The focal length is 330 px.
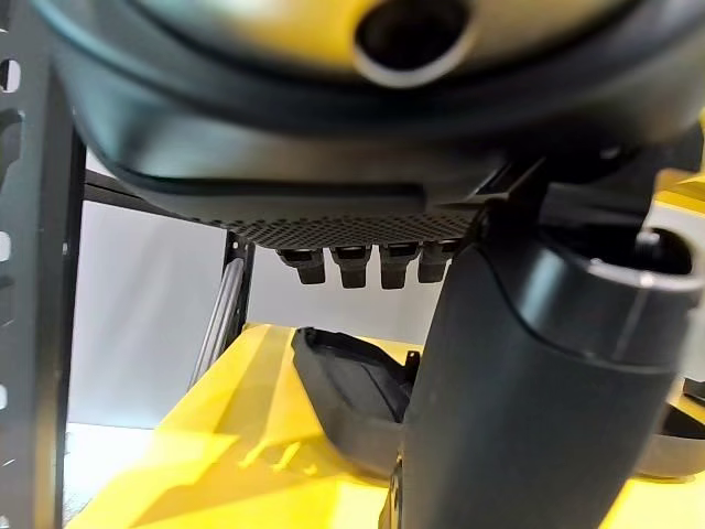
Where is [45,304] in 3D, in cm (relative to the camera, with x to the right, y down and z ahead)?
(-14.3, 1.1, 14.7)

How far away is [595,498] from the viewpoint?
0.063m

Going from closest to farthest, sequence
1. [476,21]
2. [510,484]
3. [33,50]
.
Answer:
[476,21] < [510,484] < [33,50]

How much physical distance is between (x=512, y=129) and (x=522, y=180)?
0.011 meters

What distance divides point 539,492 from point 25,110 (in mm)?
204

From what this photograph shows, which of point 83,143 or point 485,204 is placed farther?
point 83,143

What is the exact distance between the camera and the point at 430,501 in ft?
0.249

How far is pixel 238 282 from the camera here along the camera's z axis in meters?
0.606

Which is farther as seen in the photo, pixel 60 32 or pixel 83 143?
pixel 83 143

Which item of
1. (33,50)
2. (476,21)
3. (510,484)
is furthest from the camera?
(33,50)

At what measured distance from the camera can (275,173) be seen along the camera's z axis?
61 mm

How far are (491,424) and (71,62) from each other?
0.296ft

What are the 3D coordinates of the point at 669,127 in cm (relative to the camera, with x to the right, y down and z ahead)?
(4.9, -2.5, 5.4)

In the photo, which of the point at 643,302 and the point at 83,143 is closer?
the point at 643,302

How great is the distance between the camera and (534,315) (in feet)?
0.184

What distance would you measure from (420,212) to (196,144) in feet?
0.141

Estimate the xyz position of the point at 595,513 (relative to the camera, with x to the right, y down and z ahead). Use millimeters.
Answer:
(44, 45, 65)

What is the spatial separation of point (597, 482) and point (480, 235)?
0.050 meters

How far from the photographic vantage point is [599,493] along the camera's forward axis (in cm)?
6.3

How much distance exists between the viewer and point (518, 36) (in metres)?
0.045

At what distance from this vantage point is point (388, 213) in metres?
0.072

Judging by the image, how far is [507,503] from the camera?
0.214 feet

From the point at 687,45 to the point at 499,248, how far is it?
0.121ft
